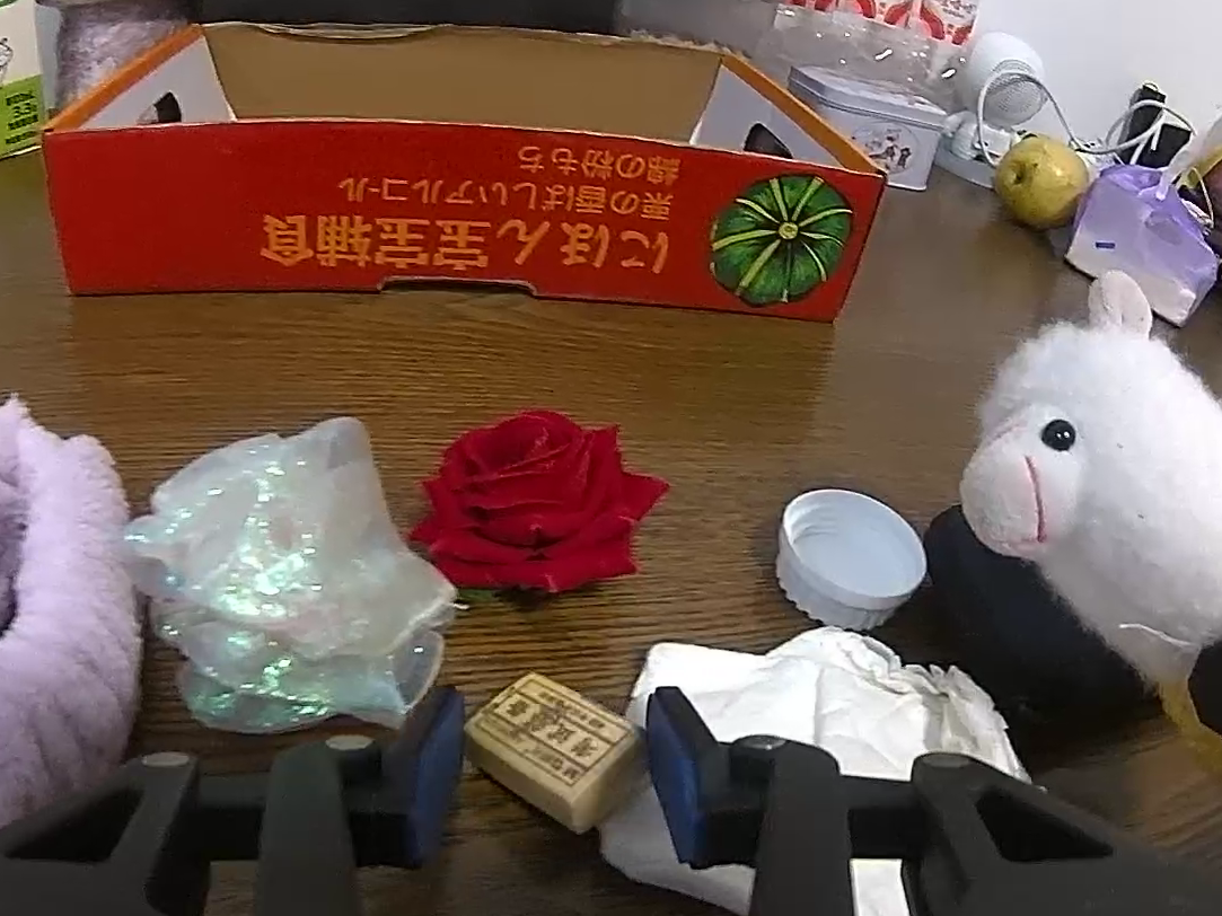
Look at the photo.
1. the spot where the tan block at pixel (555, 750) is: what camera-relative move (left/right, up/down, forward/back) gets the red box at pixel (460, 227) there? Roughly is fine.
0.04 m right, 0.15 m down, 0.15 m back
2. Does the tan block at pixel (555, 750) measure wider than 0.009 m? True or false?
True
